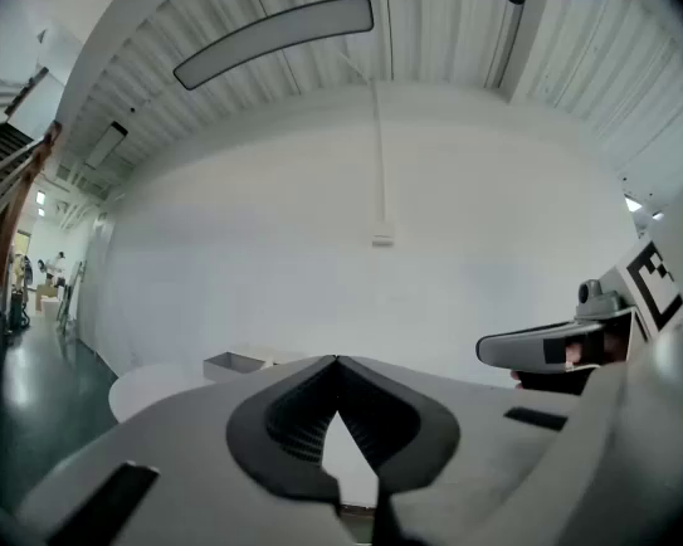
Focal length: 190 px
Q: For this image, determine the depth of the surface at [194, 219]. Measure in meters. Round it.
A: ~1.06 meters
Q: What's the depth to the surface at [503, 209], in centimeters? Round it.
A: ~71 centimeters
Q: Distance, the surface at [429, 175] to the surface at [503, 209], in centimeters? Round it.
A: ~39 centimeters
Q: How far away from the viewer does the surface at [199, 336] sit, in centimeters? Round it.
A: ~88 centimeters
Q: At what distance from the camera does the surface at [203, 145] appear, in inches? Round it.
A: ~49 inches
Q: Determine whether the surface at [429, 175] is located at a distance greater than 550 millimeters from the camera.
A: yes
